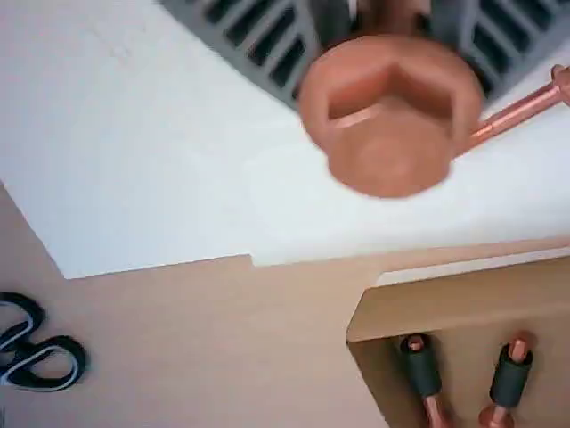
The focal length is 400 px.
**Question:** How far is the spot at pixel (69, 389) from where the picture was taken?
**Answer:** ~11.9 inches

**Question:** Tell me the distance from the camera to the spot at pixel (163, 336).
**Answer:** ~12.5 inches

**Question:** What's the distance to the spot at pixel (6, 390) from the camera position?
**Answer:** ~11.5 inches

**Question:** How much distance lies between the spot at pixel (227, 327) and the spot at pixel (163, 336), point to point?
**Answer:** ~2.0 inches

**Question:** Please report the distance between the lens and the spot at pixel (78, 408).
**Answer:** ~11.7 inches

